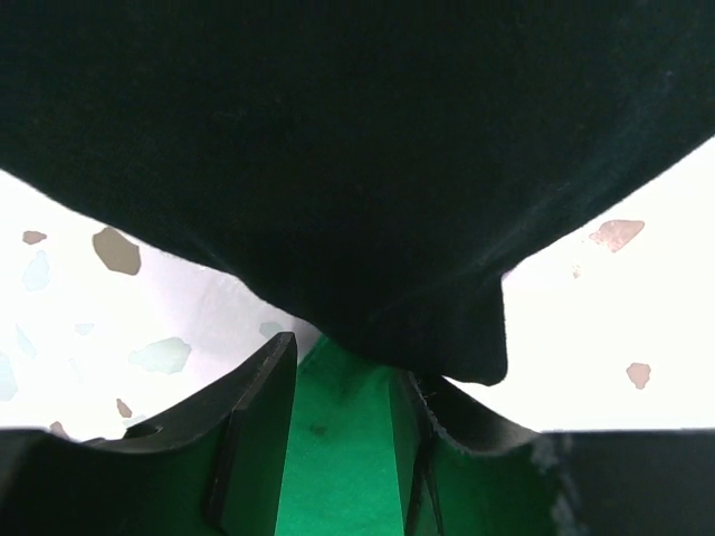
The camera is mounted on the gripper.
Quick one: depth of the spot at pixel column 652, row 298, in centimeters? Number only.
14.6

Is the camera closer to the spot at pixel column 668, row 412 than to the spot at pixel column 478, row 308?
nope

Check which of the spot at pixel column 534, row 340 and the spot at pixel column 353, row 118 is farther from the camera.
spot at pixel column 534, row 340

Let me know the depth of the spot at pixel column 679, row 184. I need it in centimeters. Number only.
13.8

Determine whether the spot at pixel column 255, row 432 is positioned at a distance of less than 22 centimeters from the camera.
yep

